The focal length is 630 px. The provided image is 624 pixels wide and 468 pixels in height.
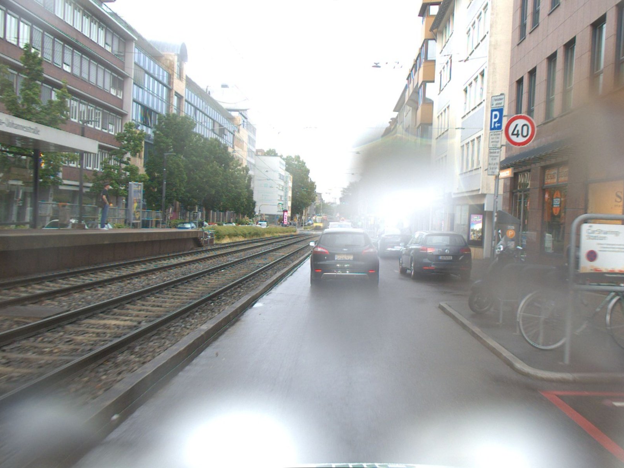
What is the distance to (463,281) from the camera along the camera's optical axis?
18462 mm

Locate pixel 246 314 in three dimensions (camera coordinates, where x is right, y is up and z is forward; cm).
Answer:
(-114, -132, 1099)

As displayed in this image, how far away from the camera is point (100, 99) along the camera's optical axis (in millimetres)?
52337

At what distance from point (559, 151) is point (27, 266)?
586 inches

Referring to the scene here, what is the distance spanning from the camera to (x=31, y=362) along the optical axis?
24.6ft

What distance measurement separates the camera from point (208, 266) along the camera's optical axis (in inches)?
882

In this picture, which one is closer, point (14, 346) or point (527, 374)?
point (527, 374)

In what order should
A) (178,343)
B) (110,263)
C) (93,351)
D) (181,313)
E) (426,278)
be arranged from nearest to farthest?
(178,343) → (93,351) → (181,313) → (426,278) → (110,263)

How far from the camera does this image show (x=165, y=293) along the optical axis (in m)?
14.3

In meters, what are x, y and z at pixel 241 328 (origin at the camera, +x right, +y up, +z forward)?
(-1.05, -1.33, 9.38)

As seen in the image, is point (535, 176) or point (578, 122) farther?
point (535, 176)

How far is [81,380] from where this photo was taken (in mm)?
6528

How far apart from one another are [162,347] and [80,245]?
12688 mm

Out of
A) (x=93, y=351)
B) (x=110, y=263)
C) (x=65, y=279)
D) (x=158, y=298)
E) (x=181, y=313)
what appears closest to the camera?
(x=93, y=351)

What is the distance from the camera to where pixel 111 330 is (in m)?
9.68

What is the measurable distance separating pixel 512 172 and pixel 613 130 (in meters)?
6.40

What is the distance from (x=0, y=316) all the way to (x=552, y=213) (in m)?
17.0

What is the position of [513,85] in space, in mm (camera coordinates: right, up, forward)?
(7754, 5457, 23966)

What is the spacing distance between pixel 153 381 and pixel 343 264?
32.3ft

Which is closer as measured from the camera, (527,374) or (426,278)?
(527,374)

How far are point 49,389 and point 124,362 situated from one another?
1359 mm

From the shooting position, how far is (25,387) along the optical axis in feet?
21.0

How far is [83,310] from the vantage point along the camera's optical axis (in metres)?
10.4
